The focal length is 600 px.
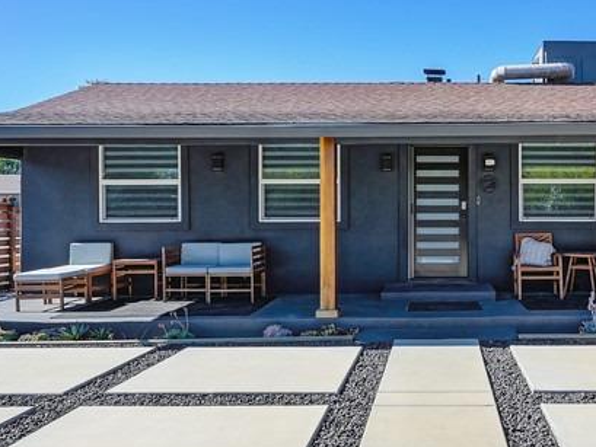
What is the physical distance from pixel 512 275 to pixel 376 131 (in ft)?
10.1

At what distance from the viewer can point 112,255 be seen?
362 inches

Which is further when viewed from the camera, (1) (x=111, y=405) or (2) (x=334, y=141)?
(2) (x=334, y=141)

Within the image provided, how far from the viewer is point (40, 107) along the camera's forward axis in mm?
9420

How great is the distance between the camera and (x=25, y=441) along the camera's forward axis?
4.04 meters

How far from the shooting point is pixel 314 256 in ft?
28.4

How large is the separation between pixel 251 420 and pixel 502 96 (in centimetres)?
661

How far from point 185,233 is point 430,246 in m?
3.48

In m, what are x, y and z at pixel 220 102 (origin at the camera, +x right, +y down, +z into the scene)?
(-1.06, -1.87, 9.67)

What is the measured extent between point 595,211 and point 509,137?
251 cm

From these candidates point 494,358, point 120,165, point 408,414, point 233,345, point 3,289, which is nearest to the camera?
point 408,414

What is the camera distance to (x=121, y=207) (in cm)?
935

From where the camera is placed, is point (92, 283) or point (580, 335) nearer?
point (580, 335)

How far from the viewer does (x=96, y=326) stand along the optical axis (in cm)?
725

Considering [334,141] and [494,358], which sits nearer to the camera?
[494,358]

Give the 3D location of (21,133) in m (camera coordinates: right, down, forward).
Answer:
(-2.84, -0.99, 7.32)

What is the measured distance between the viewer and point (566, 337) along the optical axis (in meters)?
5.72

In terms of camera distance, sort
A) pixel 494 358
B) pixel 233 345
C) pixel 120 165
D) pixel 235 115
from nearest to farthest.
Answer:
pixel 494 358 < pixel 233 345 < pixel 235 115 < pixel 120 165

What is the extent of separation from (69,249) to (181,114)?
8.85 feet

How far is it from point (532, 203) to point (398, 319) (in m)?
2.99

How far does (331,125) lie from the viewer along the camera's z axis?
6.65 meters

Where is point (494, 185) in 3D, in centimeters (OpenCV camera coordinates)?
(282, -54, 809)

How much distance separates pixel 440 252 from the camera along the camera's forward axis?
8322 millimetres
